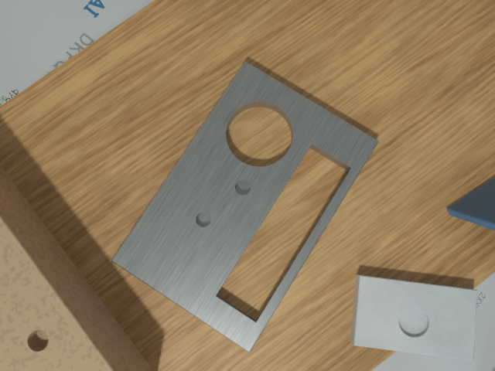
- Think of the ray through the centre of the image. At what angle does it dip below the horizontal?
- approx. 81 deg
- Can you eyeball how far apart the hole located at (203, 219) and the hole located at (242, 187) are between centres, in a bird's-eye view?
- approx. 1.2 inches
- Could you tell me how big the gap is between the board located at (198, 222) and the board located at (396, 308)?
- approx. 1.2 inches
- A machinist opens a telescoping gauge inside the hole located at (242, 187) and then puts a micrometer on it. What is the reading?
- approx. 0.4 inches
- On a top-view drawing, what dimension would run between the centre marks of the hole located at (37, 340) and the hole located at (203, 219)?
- approx. 4.0 inches
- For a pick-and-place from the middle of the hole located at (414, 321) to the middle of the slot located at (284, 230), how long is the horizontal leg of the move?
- approx. 3.6 inches
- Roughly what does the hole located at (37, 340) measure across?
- approx. 0.4 inches
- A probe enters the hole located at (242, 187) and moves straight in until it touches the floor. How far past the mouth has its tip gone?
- approx. 0.3 inches
